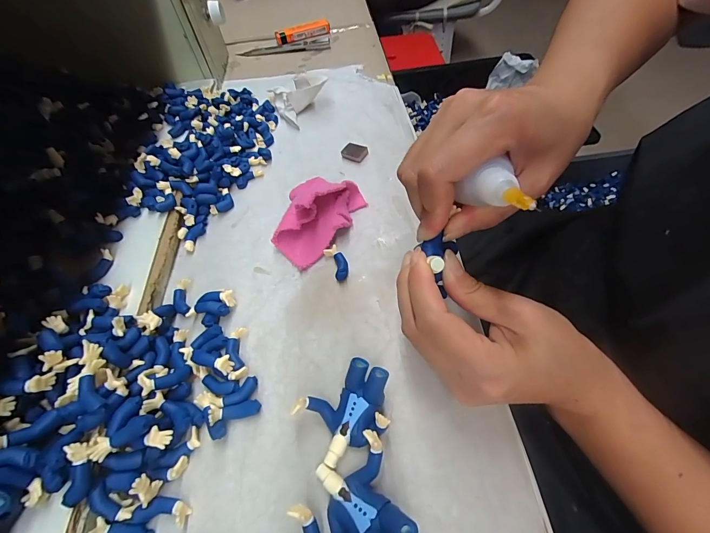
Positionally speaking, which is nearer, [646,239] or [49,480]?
[49,480]

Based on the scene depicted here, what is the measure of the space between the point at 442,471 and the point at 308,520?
73 millimetres

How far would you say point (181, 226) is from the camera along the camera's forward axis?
0.977 ft

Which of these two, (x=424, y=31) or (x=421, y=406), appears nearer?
(x=421, y=406)

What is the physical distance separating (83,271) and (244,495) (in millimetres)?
200

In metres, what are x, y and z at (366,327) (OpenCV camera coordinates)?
(0.008, 0.042, 0.238)

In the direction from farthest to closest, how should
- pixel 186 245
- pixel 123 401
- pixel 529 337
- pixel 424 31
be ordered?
pixel 424 31
pixel 186 245
pixel 123 401
pixel 529 337

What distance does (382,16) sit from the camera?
1.049 metres

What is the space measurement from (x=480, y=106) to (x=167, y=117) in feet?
1.131

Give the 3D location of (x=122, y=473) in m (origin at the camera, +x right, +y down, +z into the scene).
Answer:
(-0.124, 0.110, 0.184)

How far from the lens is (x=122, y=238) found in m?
0.284

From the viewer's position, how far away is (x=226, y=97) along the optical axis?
1.286 feet

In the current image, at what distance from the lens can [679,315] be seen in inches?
6.90

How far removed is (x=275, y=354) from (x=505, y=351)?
14.5 cm

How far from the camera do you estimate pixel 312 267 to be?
272mm

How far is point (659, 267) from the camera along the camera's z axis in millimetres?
190

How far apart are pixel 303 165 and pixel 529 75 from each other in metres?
0.620

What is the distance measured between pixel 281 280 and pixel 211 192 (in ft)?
0.371

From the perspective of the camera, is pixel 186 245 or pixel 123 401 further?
pixel 186 245

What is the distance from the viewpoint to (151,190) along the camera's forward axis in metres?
0.303

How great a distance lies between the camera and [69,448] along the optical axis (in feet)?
0.565

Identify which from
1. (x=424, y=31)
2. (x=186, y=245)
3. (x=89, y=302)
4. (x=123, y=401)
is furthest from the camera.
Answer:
(x=424, y=31)

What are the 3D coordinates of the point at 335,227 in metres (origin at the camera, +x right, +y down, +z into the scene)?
(-0.016, -0.031, 0.276)
